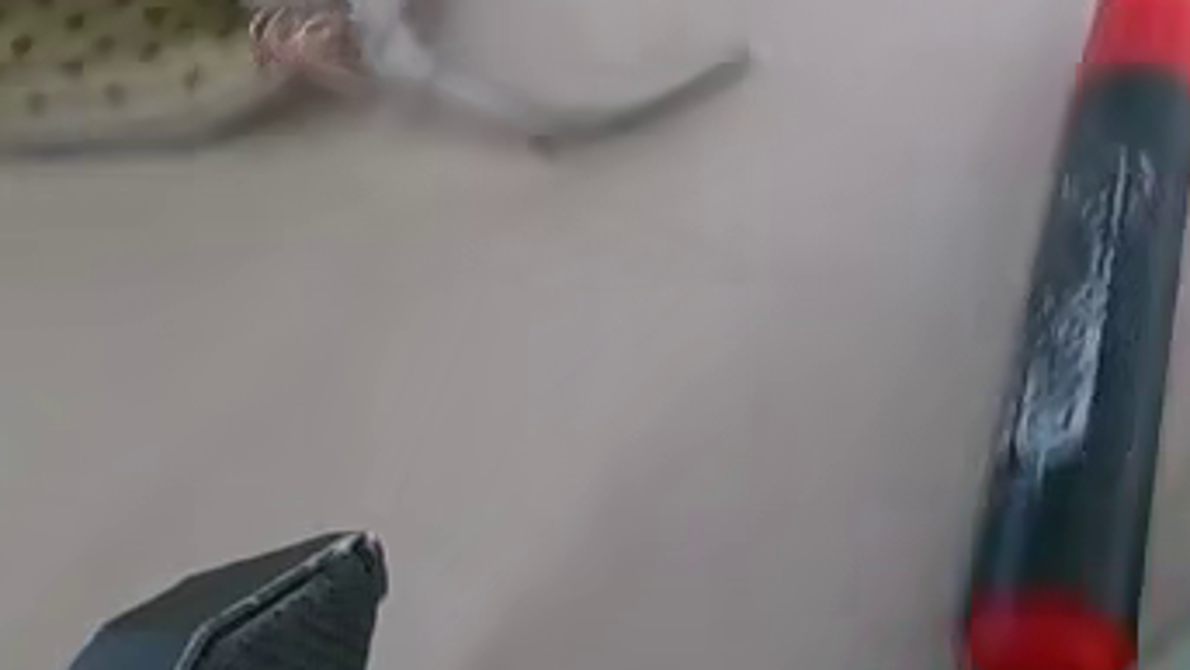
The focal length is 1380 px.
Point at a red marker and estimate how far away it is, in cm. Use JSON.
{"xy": [1052, 605], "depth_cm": 13.7}
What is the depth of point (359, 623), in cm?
9.8
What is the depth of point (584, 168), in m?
0.192
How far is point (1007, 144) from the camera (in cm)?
19.4
